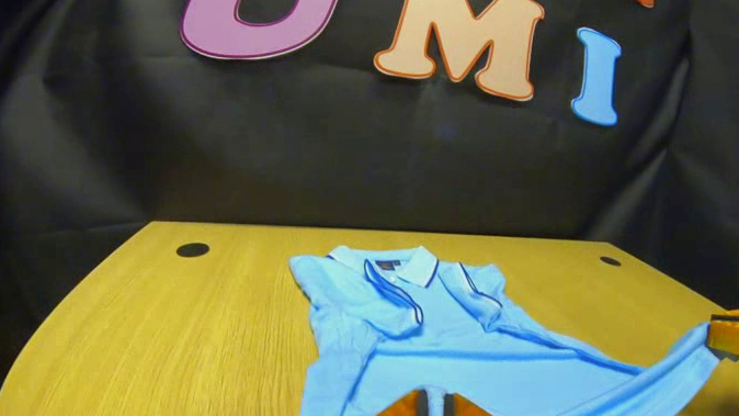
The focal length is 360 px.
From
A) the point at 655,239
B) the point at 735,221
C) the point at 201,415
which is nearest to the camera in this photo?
the point at 201,415

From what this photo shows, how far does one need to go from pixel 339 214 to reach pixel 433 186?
0.619ft

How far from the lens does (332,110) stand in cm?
59.9

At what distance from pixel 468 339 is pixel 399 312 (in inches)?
3.03

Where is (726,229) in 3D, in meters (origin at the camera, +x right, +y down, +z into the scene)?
(0.808, 0.015, 0.493)

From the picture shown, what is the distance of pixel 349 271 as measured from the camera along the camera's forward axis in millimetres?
422

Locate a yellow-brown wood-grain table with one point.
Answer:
(157, 381)

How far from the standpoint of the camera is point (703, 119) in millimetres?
574

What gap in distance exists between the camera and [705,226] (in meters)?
0.567

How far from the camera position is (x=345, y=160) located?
0.630 metres

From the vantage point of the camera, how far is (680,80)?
2.016 feet

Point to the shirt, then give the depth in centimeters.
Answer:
(442, 337), 30.4 centimeters

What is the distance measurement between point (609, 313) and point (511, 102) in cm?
47.4

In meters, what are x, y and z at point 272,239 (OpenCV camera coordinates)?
(-0.166, 0.056, 0.579)

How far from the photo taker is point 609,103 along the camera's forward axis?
0.628 m

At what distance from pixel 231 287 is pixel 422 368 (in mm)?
253

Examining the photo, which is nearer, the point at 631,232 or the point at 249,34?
the point at 249,34

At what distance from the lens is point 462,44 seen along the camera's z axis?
1.896ft

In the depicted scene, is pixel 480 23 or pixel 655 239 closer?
pixel 480 23
